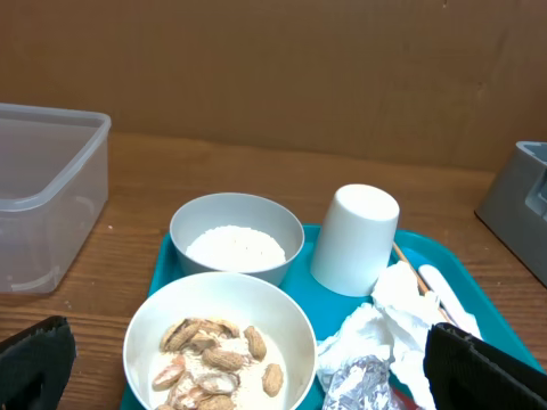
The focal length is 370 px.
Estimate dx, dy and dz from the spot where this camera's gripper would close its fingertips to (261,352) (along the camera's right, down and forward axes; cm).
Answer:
(-0.2, 7.1, 16.8)

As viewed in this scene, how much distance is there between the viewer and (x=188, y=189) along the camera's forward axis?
467mm

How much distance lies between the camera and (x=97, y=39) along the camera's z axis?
523 mm

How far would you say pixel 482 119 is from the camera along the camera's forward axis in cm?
60.1

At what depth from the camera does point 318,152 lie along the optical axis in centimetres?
62.2

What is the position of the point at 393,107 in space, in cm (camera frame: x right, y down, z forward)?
(18.6, -15.1, 58.7)

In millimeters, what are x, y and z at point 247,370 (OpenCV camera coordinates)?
(-18, 115, 254)

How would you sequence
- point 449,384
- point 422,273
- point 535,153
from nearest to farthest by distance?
point 449,384 → point 422,273 → point 535,153

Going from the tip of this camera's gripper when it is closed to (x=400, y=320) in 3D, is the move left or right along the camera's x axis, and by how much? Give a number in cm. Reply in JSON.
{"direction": "right", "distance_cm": 9.6}

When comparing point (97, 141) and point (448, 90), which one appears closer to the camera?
point (97, 141)

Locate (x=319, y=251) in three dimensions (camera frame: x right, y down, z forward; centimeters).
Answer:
(4.2, 4.3, 34.9)

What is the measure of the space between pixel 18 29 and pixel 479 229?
695 mm

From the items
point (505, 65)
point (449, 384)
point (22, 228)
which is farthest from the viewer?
point (505, 65)

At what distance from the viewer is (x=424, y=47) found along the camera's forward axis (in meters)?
0.543

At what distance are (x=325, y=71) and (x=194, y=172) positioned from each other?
0.247 m

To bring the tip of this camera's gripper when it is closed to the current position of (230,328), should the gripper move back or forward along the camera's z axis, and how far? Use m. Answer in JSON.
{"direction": "forward", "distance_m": 0.177}

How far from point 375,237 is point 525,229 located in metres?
0.235

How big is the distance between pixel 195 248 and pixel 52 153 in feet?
0.642

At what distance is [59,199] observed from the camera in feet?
0.878

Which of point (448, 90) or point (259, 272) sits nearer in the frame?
point (259, 272)

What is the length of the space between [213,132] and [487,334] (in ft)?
1.494

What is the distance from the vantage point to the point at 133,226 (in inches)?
15.30

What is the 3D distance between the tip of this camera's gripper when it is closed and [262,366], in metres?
0.184

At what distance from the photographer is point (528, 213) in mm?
438

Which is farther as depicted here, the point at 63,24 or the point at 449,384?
the point at 63,24

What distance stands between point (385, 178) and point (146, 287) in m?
0.400

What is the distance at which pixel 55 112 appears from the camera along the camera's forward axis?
14.47 inches
